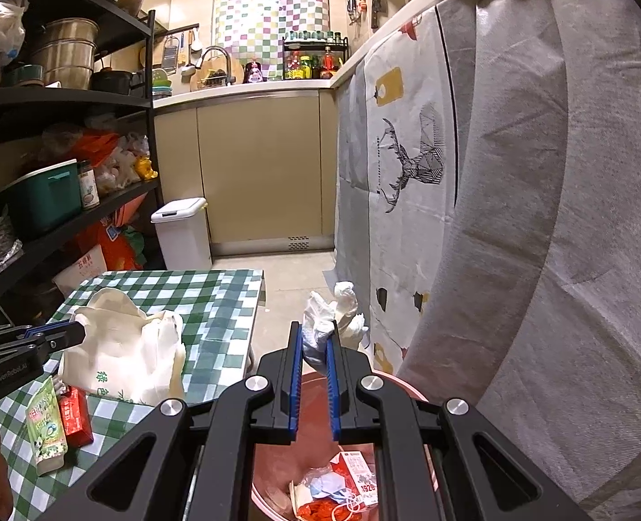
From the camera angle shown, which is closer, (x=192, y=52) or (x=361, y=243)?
(x=361, y=243)

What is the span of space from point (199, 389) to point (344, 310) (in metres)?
0.270

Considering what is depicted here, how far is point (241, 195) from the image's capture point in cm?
122.7

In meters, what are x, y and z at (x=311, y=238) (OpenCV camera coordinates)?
(-0.047, -0.108, 1.383)

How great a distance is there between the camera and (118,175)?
34.01 inches

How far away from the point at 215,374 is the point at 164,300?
239 millimetres

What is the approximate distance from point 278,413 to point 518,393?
271 millimetres

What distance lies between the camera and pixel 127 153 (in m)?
0.948

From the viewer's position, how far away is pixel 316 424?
39.3 cm

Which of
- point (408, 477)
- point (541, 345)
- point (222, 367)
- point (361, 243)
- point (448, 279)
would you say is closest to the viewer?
point (408, 477)

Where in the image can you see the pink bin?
(313, 509)

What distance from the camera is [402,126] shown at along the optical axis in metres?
0.423

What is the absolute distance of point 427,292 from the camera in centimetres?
43.9

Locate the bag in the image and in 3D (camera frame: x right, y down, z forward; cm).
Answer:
(128, 351), at (-16.5, 7.9, 18.8)

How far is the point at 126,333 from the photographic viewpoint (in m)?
0.194

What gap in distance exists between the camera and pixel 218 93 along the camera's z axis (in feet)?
3.220

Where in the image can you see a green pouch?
(47, 423)

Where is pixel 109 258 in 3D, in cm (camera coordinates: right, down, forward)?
(-74.6, -1.0, 77.2)

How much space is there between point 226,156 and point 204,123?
18.9 cm

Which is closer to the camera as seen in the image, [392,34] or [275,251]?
[392,34]
